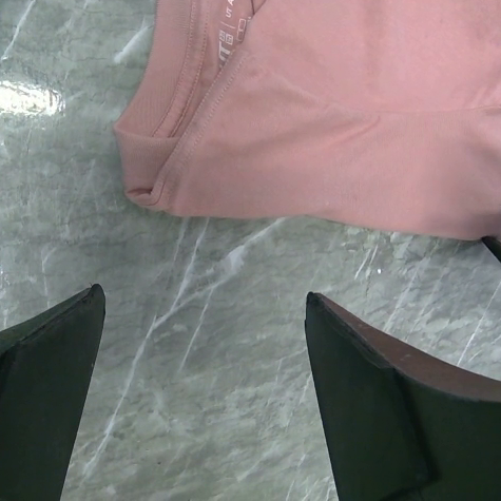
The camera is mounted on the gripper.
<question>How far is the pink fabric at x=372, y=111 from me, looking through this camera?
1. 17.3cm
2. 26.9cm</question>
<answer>2. 26.9cm</answer>
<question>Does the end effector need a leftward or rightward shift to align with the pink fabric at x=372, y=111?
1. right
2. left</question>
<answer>1. right</answer>
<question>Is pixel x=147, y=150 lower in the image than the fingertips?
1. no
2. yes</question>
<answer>1. no</answer>
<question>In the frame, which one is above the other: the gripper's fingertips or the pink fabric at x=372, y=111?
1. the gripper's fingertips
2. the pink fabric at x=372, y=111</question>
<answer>2. the pink fabric at x=372, y=111</answer>
